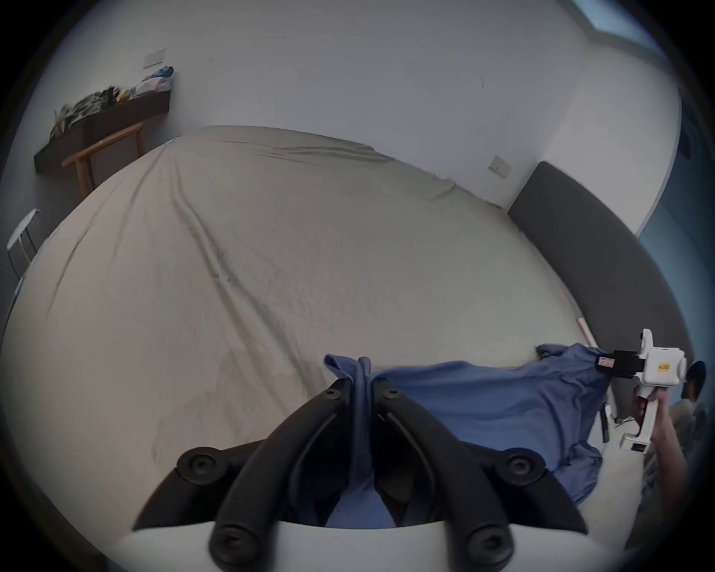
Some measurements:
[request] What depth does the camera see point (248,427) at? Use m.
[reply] 0.147
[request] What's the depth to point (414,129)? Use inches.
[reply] 34.7
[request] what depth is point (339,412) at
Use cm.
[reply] 7.9
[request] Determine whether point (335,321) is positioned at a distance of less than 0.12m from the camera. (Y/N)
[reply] N.
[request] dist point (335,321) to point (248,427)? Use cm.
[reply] 15.5
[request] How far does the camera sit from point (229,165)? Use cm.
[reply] 44.5
